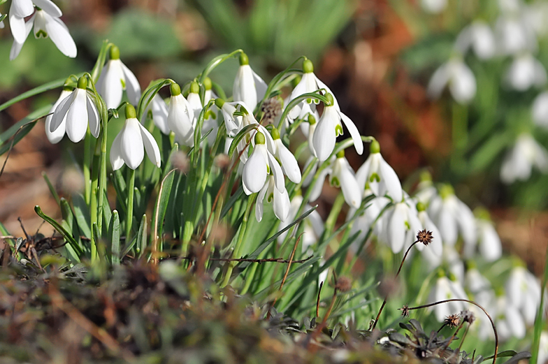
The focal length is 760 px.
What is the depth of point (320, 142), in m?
0.344
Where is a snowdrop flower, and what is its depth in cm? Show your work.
Location: (333, 130)
Opposite edges: (328, 157), (332, 95)
Apparent size = sqrt((332 - 328)^2 + (157 - 95)^2) = 62 px
Real size: about 2.8 cm
Depth = focal length * real size / apparent size = 760 * 2.8 / 62 = 34.3 cm
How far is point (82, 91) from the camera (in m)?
0.336
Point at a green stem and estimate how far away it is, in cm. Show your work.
Location: (238, 242)
Opposite edges: (224, 286), (254, 193)
Apparent size = sqrt((254 - 224)^2 + (286 - 193)^2) = 98 px
Real size: about 4.7 cm
Depth = focal length * real size / apparent size = 760 * 4.7 / 98 = 36.4 cm
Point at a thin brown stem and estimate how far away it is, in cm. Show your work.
Location: (396, 277)
Opposite edges: (372, 329), (416, 240)
Apparent size = sqrt((416 - 372)^2 + (329 - 240)^2) = 99 px
Real size: about 4.3 cm
Depth = focal length * real size / apparent size = 760 * 4.3 / 99 = 33.0 cm
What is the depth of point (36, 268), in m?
0.332
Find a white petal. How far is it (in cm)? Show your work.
Location: (325, 135)
Opposite edges: (321, 161), (328, 106)
Apparent size = sqrt((328 - 321)^2 + (161 - 106)^2) = 55 px
Real size: about 2.5 cm
Depth = focal length * real size / apparent size = 760 * 2.5 / 55 = 34.5 cm
